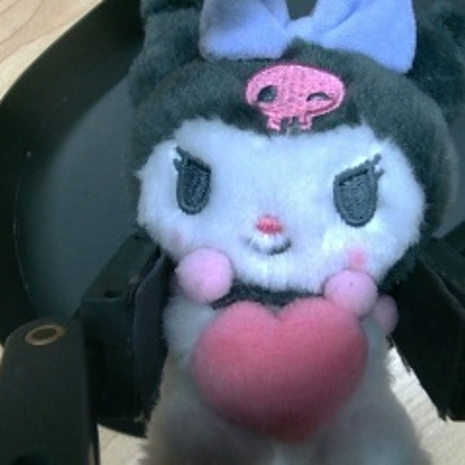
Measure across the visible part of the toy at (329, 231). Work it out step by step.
Physical size ≈ 5.0 cm
Endpoints: (148, 231), (431, 231)
Apparent size = 431 - 148 = 283 px
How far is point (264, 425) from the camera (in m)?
0.064
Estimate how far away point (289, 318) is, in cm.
6.7
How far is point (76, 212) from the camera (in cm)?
17.7
